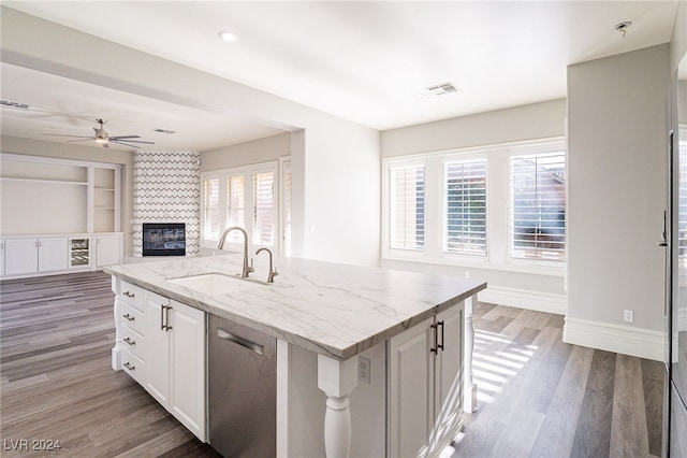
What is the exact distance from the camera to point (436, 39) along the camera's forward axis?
293 centimetres

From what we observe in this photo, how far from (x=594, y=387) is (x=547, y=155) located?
303 centimetres

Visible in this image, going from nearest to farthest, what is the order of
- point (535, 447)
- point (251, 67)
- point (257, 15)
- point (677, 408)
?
1. point (677, 408)
2. point (535, 447)
3. point (257, 15)
4. point (251, 67)

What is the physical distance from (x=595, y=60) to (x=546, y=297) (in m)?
2.82

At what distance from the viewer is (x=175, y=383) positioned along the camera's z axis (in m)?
2.00

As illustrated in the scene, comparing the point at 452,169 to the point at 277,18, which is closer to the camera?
the point at 277,18

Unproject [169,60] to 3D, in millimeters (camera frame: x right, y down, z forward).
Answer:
(-1693, -1631, 3359)

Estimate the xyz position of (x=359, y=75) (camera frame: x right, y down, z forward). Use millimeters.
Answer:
(167, -1642, 3715)

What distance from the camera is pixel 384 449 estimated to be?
1.45 metres

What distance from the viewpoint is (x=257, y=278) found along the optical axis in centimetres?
224

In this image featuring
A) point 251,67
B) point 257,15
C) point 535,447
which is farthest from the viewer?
point 251,67

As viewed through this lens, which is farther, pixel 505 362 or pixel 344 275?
pixel 505 362

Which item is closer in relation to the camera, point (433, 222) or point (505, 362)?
point (505, 362)

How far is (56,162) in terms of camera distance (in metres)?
7.30

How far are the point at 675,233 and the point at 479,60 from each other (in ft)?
7.98

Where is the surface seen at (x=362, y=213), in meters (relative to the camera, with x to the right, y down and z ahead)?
(0.32, -0.26, 5.83)

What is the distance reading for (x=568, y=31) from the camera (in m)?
2.81

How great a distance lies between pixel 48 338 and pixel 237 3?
3728 millimetres

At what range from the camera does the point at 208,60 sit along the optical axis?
3373 mm

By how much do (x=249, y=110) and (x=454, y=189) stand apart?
10.6 feet

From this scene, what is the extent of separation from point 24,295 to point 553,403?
713 cm

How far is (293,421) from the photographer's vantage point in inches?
53.4

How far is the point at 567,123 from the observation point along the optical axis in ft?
11.5
